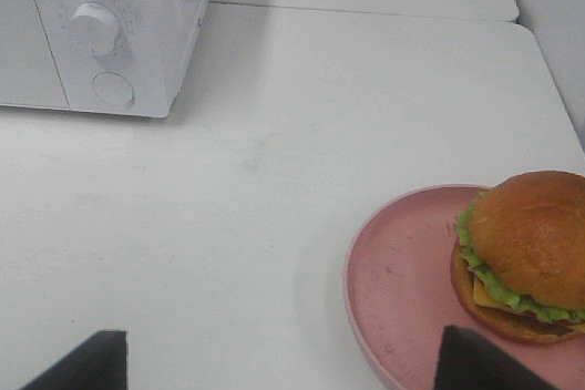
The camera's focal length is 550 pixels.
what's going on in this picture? a gripper is over a white surface with a burger on a pink plate at the right and part of a silver-grey appliance with a knob at the top left.
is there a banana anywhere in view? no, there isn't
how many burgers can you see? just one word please one
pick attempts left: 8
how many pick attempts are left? 8 attempts
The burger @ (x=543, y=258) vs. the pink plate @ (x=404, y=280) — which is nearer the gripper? The burger.
